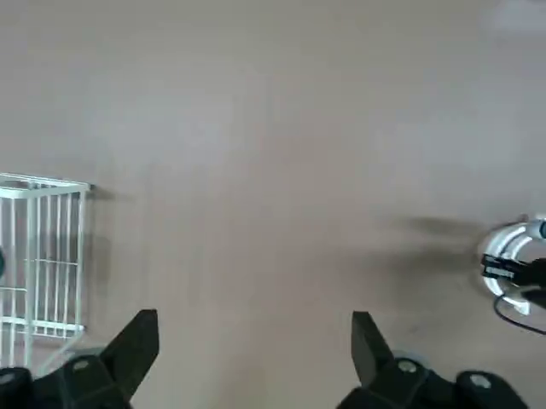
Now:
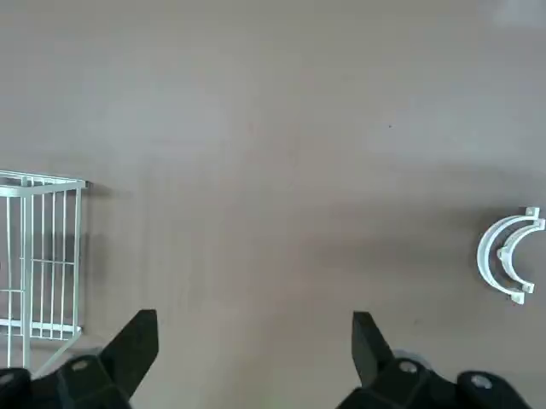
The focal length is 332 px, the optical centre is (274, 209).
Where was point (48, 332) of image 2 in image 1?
[52, 331]
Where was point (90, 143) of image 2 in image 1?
[95, 147]
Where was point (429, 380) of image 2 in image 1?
on the gripper
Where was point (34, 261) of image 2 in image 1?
[40, 261]
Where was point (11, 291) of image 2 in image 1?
[15, 290]
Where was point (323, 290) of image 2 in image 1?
[321, 295]
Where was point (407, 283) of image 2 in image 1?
[405, 289]
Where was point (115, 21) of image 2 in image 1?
[120, 30]
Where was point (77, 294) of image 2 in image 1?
[80, 294]
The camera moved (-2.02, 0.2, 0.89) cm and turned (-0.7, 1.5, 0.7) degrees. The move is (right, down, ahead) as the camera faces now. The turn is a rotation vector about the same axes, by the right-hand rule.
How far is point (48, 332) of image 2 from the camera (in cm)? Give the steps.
Same point in image 1: (52, 331)
Lens distortion: small
With the camera's turn undone = (52, 331) rotated by (0.7, -1.5, -0.7) degrees = (42, 331)
Disparity in x = 42 - 48 = -6 px, too small to triangulate
Estimated depth ≈ 66.1 cm
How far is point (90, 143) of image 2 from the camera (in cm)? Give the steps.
Same point in image 1: (95, 147)
Lens distortion: small
With the camera's turn undone = (95, 147) rotated by (0.7, -1.5, -0.7) degrees = (82, 144)
Disparity in x = 82 - 90 = -8 px, too small to triangulate
Estimated depth ≈ 61.4 cm
